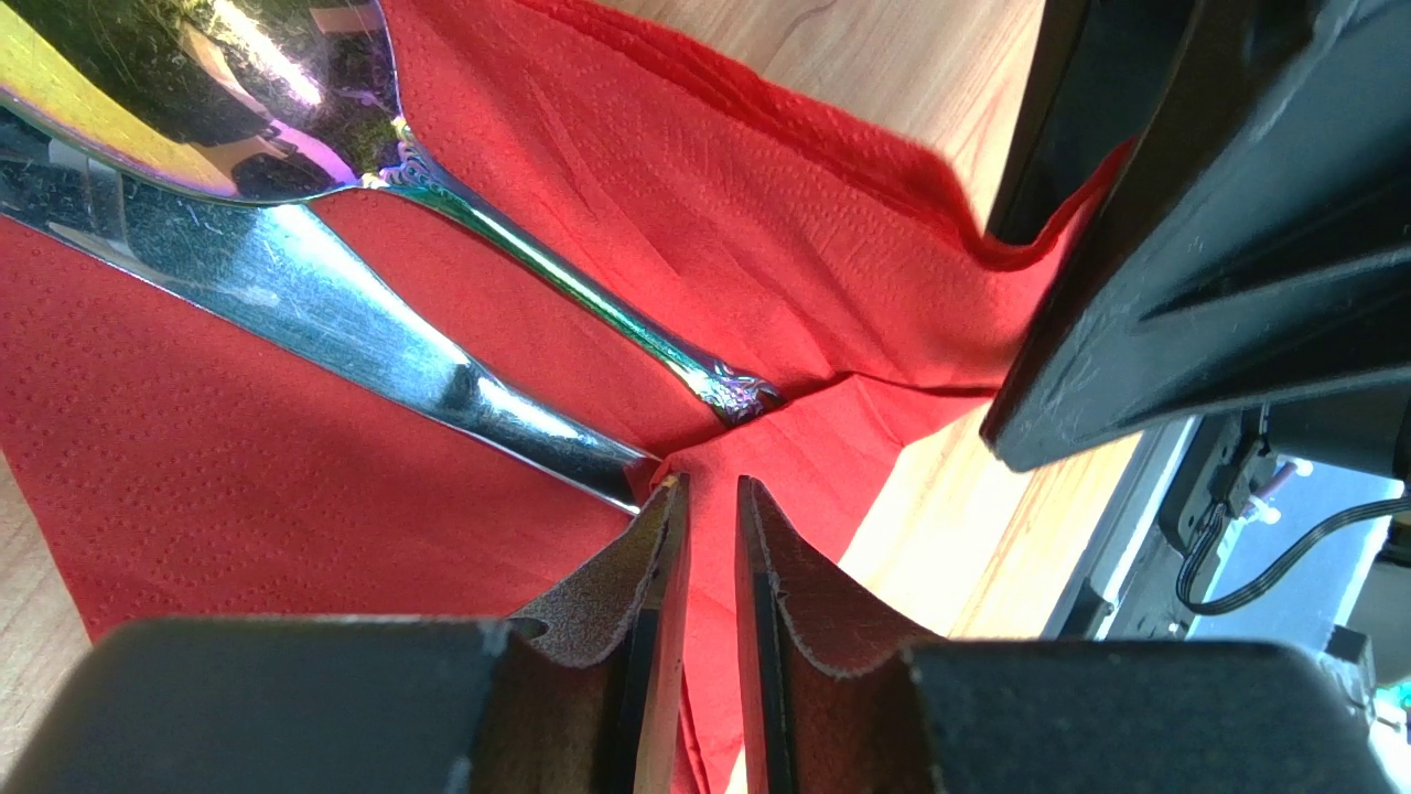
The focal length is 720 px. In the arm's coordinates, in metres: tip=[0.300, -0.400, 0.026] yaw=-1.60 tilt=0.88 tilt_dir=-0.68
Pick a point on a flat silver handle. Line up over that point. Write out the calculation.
Flat silver handle: pixel (332, 324)
Where the gripper would land: (675, 477)
Offset right in the image ≈ -0.065 m
Offset up in the image ≈ 0.039 m
Image right, in the arm's axes = (cos(yaw), sin(yaw)) = (cos(-1.60), sin(-1.60)) = (-0.029, -1.000)
Image up, in the arm's axes = (-sin(yaw), cos(yaw)) = (1.000, -0.029)
Move = offset right × image right + offset up × image up = -0.065 × (-0.029, -1.000) + 0.039 × (1.000, -0.029) = (0.041, 0.064) m
New position = tip + move = (0.300, -0.400) + (0.041, 0.064) = (0.341, -0.336) m
Distance to move = √(0.041² + 0.064²) = 0.076 m
Lined up before the move (within 0.02 m)? 0.076 ≥ 0.02, so no
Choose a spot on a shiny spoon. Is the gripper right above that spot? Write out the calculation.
Shiny spoon: pixel (563, 281)
Where the gripper would land: (675, 477)
Offset right in the image ≈ -0.025 m
Offset up in the image ≈ 0.044 m
Image right, in the arm's axes = (cos(yaw), sin(yaw)) = (cos(-1.60), sin(-1.60)) = (-0.029, -1.000)
Image up, in the arm's axes = (-sin(yaw), cos(yaw)) = (1.000, -0.029)
Move = offset right × image right + offset up × image up = -0.025 × (-0.029, -1.000) + 0.044 × (1.000, -0.029) = (0.045, 0.024) m
New position = tip + move = (0.300, -0.400) + (0.045, 0.024) = (0.345, -0.376) m
Distance to move = √(0.045² + 0.024²) = 0.051 m
Lined up (within 0.02 m)? 0.051 ≥ 0.02, so no
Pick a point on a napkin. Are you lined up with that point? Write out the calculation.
Napkin: pixel (696, 183)
Where the gripper would land: (675, 477)
Offset right in the image ≈ 0.000 m
Offset up in the image ≈ 0.063 m
Image right, in the arm's axes = (cos(yaw), sin(yaw)) = (cos(-1.60), sin(-1.60)) = (-0.029, -1.000)
Image up, in the arm's axes = (-sin(yaw), cos(yaw)) = (1.000, -0.029)
Move = offset right × image right + offset up × image up = 0.000 × (-0.029, -1.000) + 0.063 × (1.000, -0.029) = (0.063, -0.002) m
New position = tip + move = (0.300, -0.400) + (0.063, -0.002) = (0.363, -0.402) m
Distance to move = √(0.063² + (-0.002)²) = 0.063 m
Lined up (within 0.02 m)? 0.063 ≥ 0.02, so no
